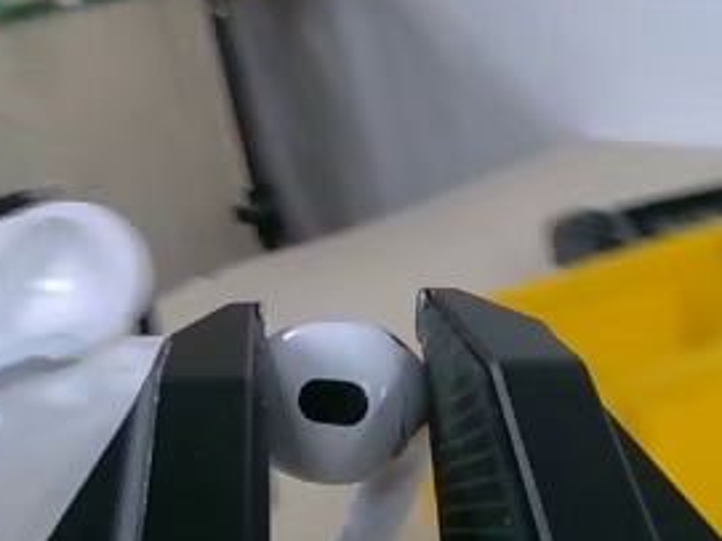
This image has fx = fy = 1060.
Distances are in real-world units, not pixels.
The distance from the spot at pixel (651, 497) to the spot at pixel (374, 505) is 4.6 cm.
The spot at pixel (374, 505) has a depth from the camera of 11.2 cm.
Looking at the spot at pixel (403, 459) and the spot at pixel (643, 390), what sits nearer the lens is the spot at pixel (403, 459).
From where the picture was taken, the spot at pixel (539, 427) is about 7.3 cm away.
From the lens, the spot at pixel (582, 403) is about 7.6 cm away.
